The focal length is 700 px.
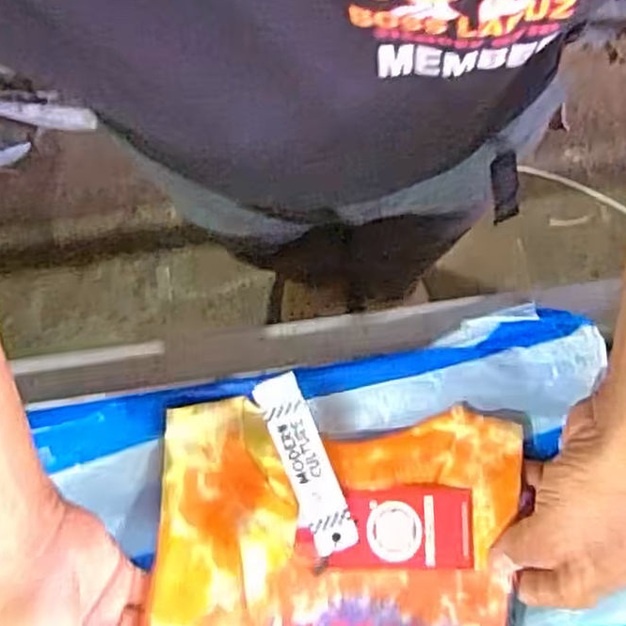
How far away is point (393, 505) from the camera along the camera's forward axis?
0.447 m

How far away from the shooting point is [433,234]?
0.874 meters

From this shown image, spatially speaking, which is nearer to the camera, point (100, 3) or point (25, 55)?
point (100, 3)

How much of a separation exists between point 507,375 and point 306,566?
0.176 m

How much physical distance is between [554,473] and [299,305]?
984 millimetres

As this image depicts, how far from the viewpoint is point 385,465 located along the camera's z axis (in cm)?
45.2

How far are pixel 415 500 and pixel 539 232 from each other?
1.008m

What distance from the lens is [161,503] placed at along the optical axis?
464 millimetres

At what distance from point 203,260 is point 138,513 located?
0.933 meters

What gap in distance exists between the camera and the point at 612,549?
0.361 meters

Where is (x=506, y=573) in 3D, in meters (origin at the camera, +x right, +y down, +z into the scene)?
(0.116, 0.152, 0.415)

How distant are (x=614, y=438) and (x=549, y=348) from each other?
0.098 m

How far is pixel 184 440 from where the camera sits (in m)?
0.470

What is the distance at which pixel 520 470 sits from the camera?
1.440ft

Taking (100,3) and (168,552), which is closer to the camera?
(100,3)

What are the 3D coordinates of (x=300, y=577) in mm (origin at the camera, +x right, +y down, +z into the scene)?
(-5, 163, 451)

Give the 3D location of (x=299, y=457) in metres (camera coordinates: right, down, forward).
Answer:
(-0.006, 0.088, 0.445)

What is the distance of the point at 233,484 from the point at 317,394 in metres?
0.079

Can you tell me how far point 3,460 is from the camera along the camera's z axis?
0.368 meters

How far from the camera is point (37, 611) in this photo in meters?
0.355

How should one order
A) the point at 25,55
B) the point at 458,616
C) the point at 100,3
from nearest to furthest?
the point at 100,3 < the point at 25,55 < the point at 458,616

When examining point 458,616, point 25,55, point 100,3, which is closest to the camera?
point 100,3
